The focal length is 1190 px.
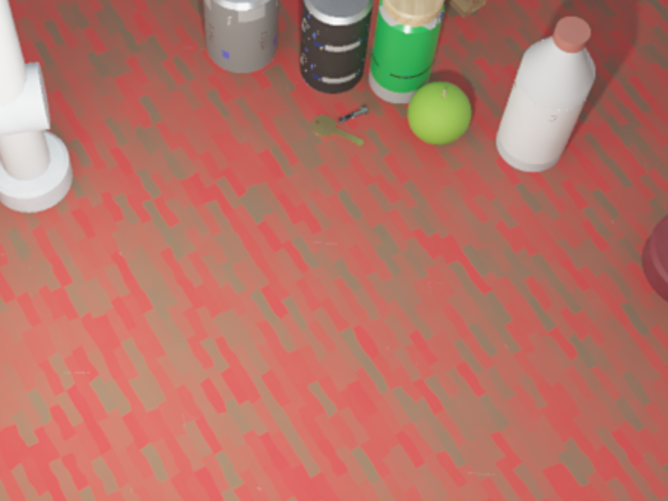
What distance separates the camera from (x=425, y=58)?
3.747ft

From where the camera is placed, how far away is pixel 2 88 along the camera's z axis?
3.210 feet

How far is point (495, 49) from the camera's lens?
1.245 meters

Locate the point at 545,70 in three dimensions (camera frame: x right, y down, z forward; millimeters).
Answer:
(188, -159, 1057)

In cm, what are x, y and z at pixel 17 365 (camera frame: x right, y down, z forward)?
(-28.3, 10.3, 105.6)

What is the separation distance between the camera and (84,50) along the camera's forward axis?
1214 mm

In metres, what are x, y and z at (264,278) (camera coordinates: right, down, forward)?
(-0.065, 0.026, 1.109)

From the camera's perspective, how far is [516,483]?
103.5 cm

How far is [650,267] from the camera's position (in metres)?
1.115

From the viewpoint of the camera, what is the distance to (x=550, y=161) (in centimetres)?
116.9

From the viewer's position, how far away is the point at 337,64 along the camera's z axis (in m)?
1.157

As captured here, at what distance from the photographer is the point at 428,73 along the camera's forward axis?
1.181 m
